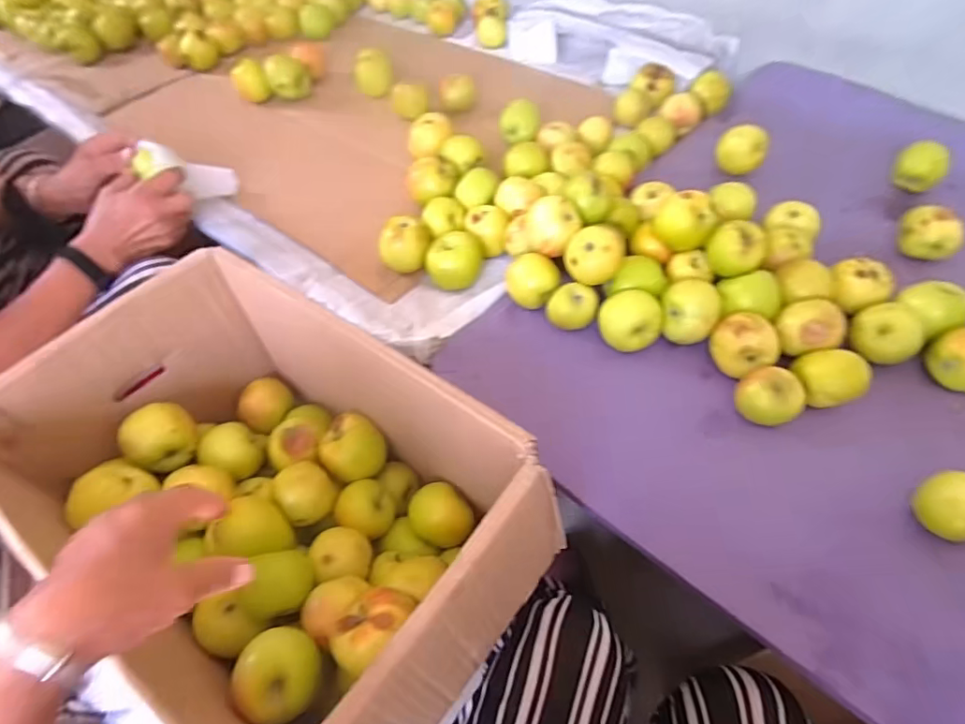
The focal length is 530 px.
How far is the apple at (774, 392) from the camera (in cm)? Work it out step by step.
Opposite edges: (733, 396), (806, 396)
True size ≈ 7.1 cm
Apparent size = 806 - 733 = 73 px
Distance from the camera = focal length × true size / apparent size = 530 × 7.1 / 73 = 51.5 cm
